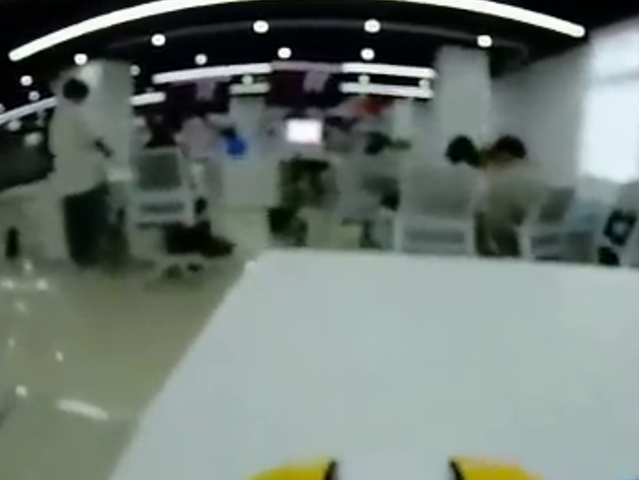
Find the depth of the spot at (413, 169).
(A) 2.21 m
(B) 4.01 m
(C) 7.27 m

(A) 2.21 m

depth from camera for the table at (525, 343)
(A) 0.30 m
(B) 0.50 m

(B) 0.50 m

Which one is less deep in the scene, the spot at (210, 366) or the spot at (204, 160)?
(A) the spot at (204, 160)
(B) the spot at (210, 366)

(B) the spot at (210, 366)

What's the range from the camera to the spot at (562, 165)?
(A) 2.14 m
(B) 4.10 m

(B) 4.10 m

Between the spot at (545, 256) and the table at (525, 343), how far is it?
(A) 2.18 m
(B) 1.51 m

(A) 2.18 m

